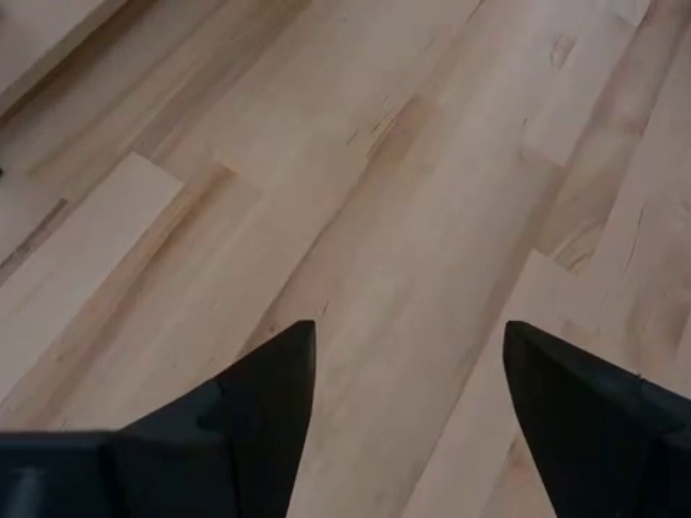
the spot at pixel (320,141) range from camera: 0.344 metres.
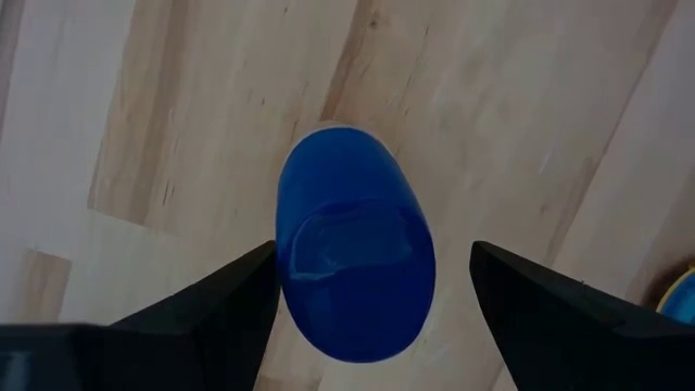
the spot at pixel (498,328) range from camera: 0.092 metres.
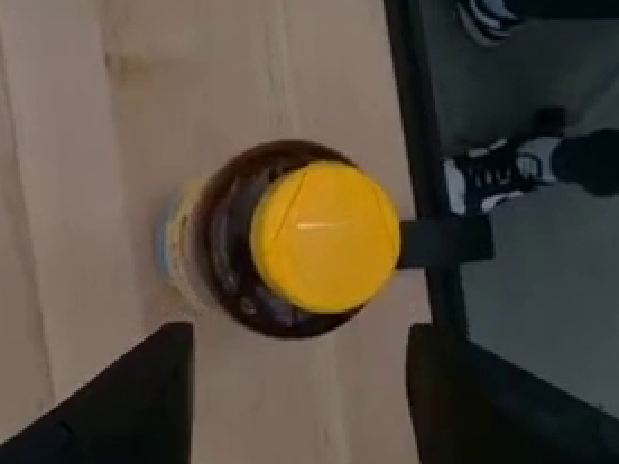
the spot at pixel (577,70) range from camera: 1.408 metres.
